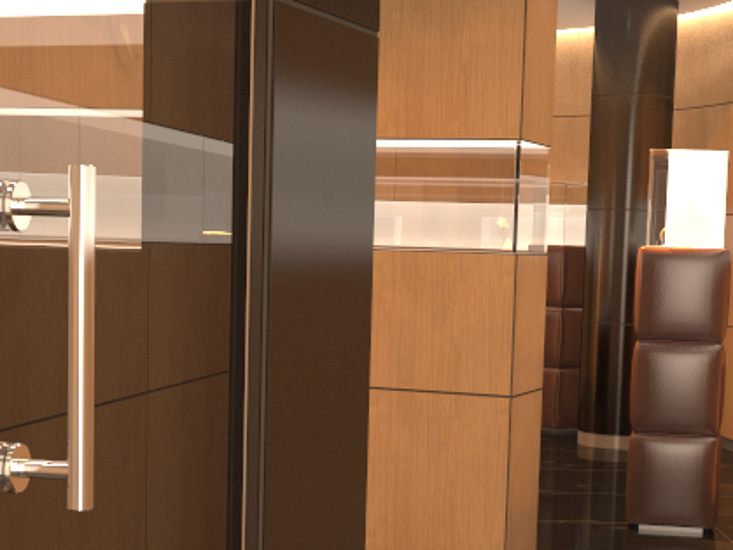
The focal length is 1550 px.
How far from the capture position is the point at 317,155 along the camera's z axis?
238cm

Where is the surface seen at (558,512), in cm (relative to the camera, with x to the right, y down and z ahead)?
(108, 133, 861)

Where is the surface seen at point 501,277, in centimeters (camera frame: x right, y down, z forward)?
(49, 1, 560)

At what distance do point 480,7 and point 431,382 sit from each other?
4.44 ft

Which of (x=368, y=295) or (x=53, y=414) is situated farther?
(x=368, y=295)

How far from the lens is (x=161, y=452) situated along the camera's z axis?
1.88m

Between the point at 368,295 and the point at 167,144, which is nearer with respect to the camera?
the point at 167,144

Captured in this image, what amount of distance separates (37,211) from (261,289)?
808 mm

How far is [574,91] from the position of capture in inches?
526

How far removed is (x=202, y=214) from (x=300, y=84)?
0.38m

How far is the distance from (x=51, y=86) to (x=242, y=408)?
786 mm

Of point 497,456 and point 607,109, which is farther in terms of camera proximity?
point 607,109

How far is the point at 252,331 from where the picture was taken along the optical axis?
2.24m

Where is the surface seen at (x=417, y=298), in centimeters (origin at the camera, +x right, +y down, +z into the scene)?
(19, 9, 572)

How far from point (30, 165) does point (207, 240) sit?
56cm

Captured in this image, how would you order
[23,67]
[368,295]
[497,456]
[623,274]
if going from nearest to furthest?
[23,67] < [368,295] < [497,456] < [623,274]

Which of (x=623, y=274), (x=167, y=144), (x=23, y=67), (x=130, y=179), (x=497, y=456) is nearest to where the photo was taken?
(x=23, y=67)

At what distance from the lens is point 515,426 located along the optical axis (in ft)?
18.5

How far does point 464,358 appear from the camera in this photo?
566 centimetres

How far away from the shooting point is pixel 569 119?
13394mm

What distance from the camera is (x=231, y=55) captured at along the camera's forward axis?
2.13m

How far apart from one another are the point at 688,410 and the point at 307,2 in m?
6.06

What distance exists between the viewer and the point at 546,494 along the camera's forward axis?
9.22 metres
